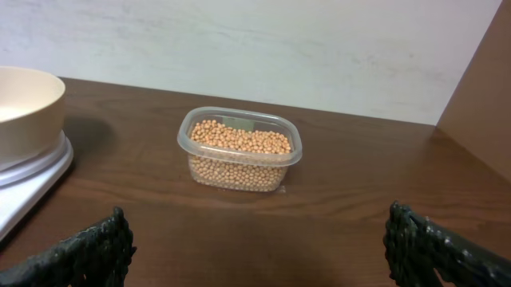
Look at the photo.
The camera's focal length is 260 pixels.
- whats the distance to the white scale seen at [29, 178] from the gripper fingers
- The white scale seen at [29, 178] is 305 mm away.
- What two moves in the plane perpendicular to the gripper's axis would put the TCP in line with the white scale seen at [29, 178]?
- The sideways and vertical offset from the gripper's axis to the white scale seen at [29, 178] is 245 mm to the left and 81 mm down.
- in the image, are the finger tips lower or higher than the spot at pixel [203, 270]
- The finger tips are higher in the image.
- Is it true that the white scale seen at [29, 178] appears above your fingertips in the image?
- Yes.
